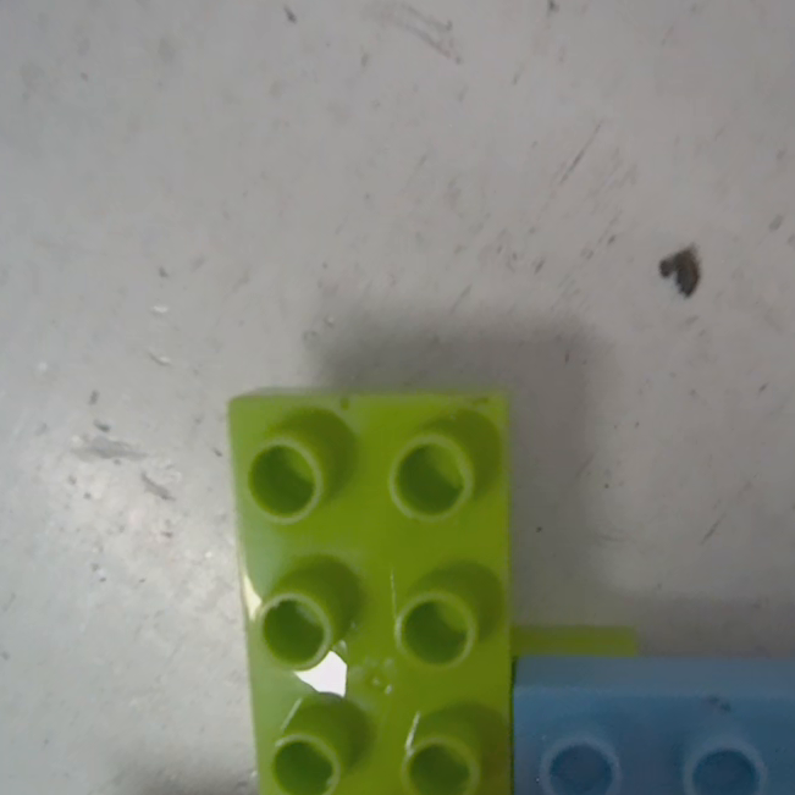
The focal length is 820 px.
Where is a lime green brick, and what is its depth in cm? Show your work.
Position in the image: (370, 478)
Endpoints: (249, 658), (512, 652)
Size in pixels = sqrt((512 - 249)**2 + (658 - 652)**2) = 263 px
True size ~ 2.9 cm
Distance = focal length * true size / size in pixels = 820 * 2.9 / 263 = 9.0 cm
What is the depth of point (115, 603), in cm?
10.9
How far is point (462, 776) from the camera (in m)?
0.092
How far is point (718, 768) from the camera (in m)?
0.090
